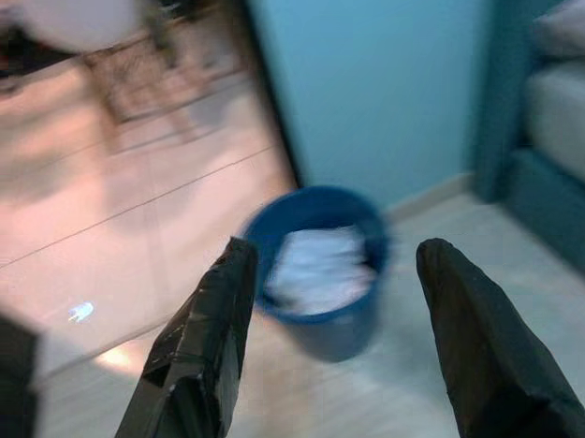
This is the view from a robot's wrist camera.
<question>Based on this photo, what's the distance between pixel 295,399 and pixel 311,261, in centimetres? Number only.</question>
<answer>29.3</answer>
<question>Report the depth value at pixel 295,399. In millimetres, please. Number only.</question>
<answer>808</answer>
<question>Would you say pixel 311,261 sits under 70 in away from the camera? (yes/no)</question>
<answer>yes</answer>
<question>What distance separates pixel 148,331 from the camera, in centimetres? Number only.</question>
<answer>98.3</answer>
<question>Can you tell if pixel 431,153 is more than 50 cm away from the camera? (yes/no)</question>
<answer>yes</answer>
